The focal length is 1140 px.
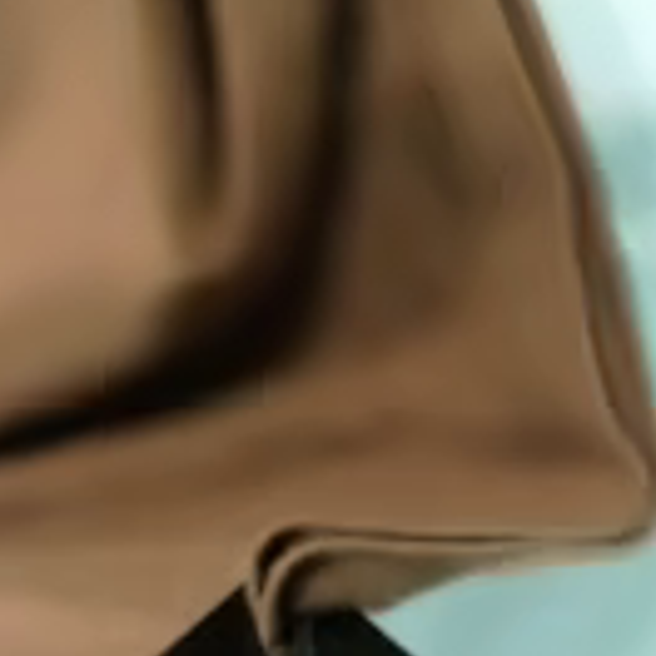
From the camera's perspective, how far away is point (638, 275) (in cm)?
20.8

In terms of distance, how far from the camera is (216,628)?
0.543 ft

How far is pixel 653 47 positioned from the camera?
19.7 centimetres

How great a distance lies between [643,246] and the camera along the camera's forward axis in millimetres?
207

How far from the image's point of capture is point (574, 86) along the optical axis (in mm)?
205

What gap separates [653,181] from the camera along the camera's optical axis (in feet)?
0.667

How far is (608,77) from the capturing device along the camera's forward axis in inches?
7.97

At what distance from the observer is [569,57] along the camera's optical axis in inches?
8.04

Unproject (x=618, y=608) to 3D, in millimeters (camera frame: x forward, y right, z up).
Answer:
(227, 58, -56)

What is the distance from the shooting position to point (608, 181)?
0.678 ft
